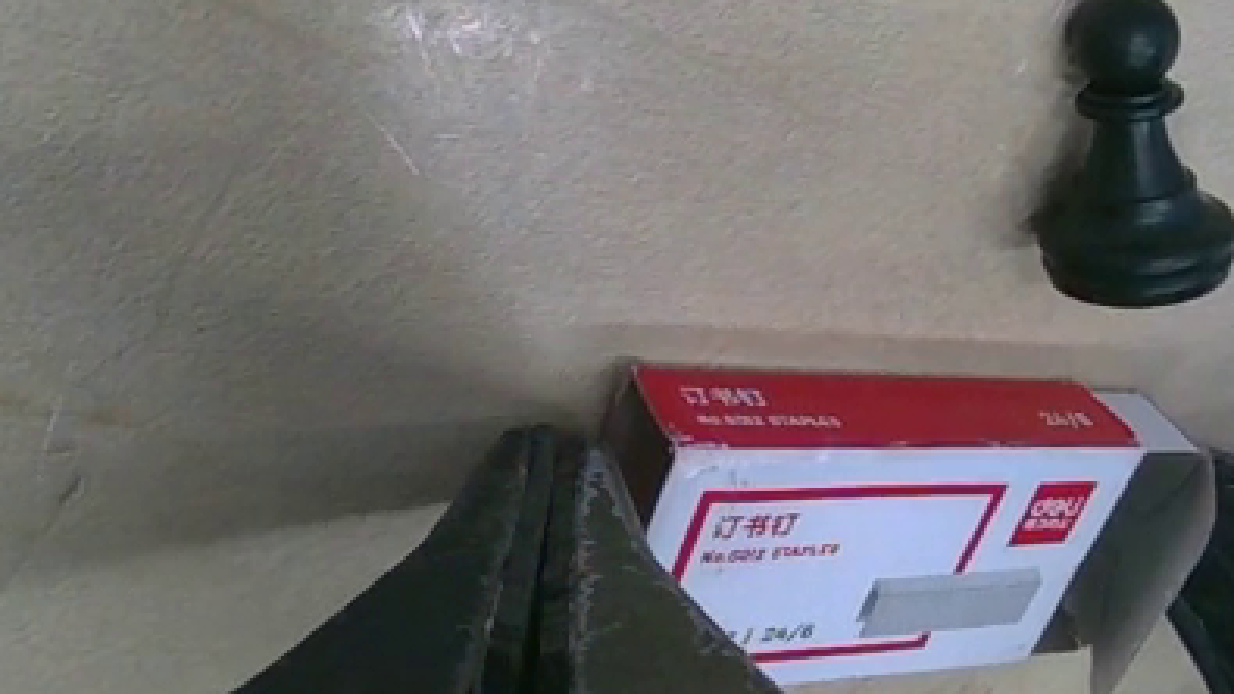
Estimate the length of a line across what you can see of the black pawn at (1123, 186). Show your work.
Physical size: about 3.3 cm
Edges: (1071, 12), (1158, 303)
Apparent size = sqrt((1158 - 1071)^2 + (303 - 12)^2) = 304 px
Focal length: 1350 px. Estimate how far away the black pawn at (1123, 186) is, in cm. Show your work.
Distance = focal length * physical size / apparent size = 1350 * 3.3 / 304 = 14.7 cm
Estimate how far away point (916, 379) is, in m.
0.163
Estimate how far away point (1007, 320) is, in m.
0.167
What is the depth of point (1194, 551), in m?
0.173
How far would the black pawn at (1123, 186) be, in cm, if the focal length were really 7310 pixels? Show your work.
Distance = focal length * physical size / apparent size = 7310 * 3.3 / 304 = 79.4 cm
